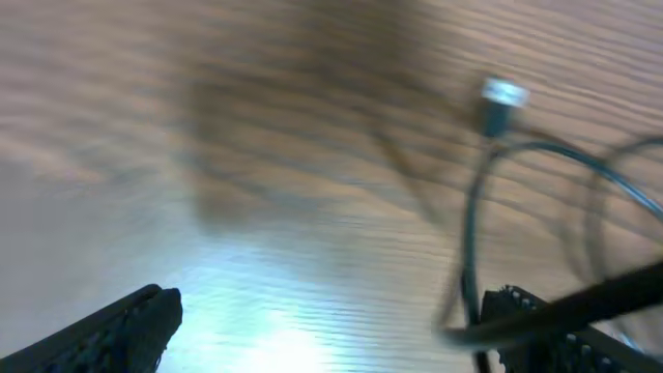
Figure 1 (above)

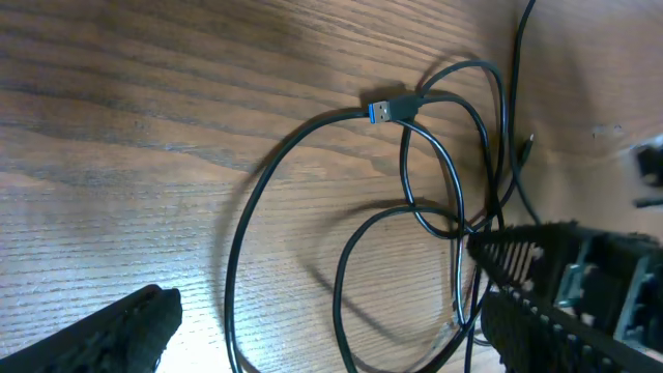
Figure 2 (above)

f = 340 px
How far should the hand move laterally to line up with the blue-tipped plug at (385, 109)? Right 3.4 cm
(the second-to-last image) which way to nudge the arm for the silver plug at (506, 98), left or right Right
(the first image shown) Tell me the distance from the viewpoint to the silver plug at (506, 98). 19.4 cm
